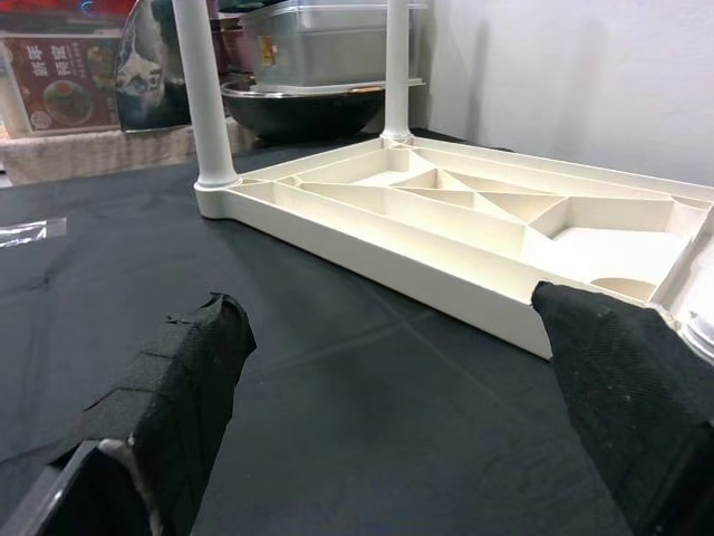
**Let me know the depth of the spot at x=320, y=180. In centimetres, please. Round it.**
About 57 centimetres

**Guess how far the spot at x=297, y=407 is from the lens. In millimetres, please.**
About 258 millimetres

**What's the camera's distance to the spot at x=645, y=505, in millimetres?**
About 68 millimetres

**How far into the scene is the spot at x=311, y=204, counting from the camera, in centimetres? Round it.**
About 49 centimetres

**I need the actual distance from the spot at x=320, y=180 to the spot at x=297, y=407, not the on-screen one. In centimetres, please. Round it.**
About 37 centimetres

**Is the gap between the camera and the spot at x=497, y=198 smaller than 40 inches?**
Yes

